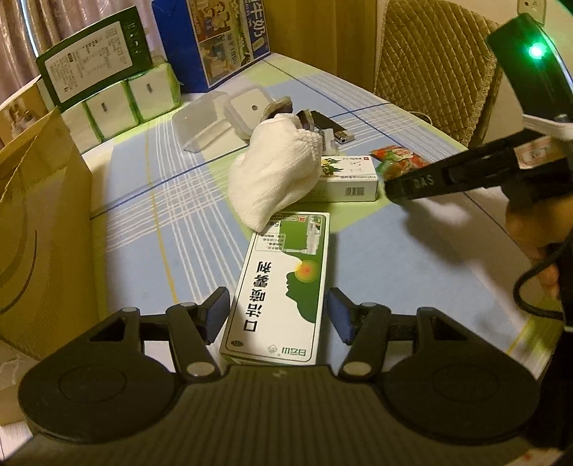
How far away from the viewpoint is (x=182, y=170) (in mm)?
315

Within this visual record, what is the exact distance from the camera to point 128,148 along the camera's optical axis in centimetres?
37.7

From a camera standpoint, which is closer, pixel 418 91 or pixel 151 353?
pixel 151 353

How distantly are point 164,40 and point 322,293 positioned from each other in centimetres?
54.4

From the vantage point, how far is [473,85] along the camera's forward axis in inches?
19.75

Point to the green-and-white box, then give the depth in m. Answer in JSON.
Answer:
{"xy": [282, 286], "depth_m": 0.165}

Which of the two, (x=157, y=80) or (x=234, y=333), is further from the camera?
(x=157, y=80)

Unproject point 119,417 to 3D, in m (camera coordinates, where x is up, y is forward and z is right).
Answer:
(-0.040, 0.038, -0.033)

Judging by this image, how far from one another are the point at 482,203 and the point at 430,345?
0.249 meters

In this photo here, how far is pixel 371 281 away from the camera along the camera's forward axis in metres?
0.193

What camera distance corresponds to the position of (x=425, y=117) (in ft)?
2.319

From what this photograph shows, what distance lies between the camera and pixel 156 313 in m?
0.193

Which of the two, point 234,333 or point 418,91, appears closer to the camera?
point 234,333

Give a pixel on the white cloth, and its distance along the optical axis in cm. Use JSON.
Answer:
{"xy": [273, 179], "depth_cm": 18.4}

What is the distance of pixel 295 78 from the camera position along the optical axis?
478mm

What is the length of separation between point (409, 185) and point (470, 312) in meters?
0.112

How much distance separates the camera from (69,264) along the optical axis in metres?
0.180

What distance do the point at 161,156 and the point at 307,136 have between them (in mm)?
245

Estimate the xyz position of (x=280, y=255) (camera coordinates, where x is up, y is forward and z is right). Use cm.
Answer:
(-1.8, 18.0, 0.1)
